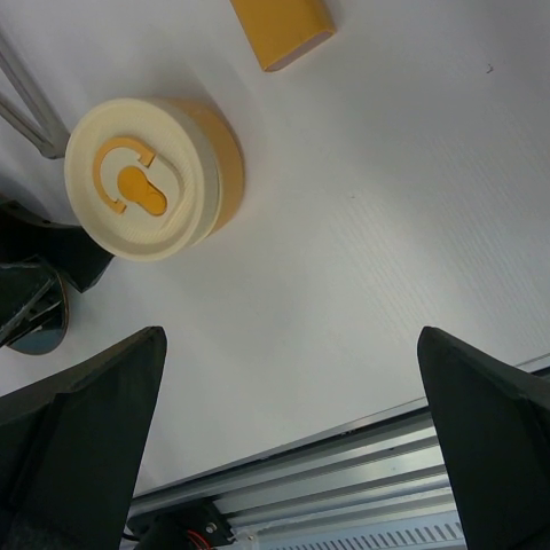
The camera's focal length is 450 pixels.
> What's the forward offset of the orange block from the fingertips along the tool axis?
0.220 m
> hand lined up w/ the orange block to within 0.03 m?
Yes
